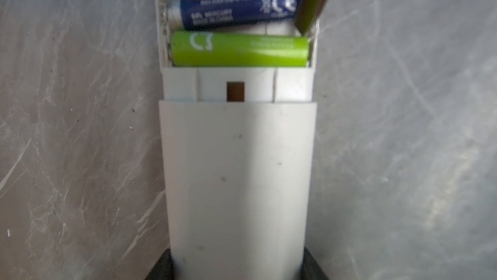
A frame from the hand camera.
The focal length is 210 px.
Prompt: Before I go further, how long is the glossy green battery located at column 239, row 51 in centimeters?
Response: About 4.5cm.

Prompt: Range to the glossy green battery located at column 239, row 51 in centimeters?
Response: About 6.7cm.

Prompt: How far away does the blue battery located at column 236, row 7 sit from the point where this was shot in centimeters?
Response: About 6.6cm.

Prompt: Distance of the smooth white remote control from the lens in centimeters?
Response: About 7.2cm.

